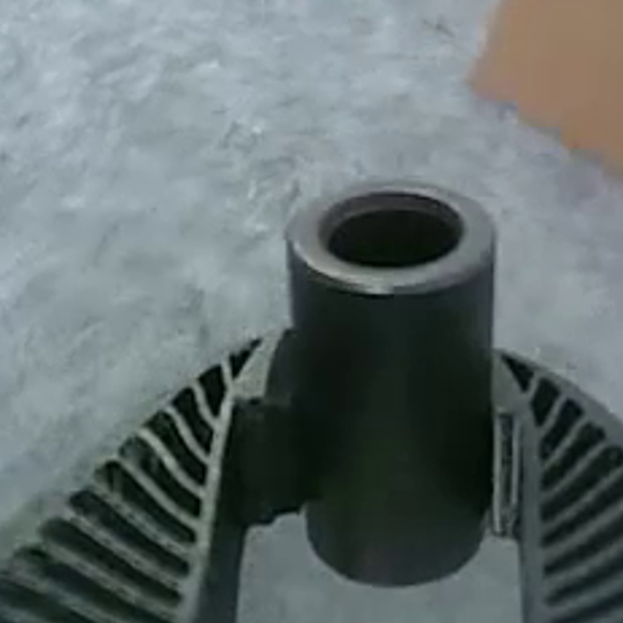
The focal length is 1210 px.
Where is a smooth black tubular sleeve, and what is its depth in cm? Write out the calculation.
Position in the image: (387, 246)
Endpoints: (386, 584), (393, 185)
Apparent size = √((393 - 386)² + (584 - 185)²) = 399 px
Physical size ≈ 4.2 cm
Distance from the camera = focal length · physical size / apparent size = 1210 · 4.2 / 399 = 12.7 cm
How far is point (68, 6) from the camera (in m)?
0.331
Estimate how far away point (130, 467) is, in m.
0.103
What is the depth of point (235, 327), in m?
0.281
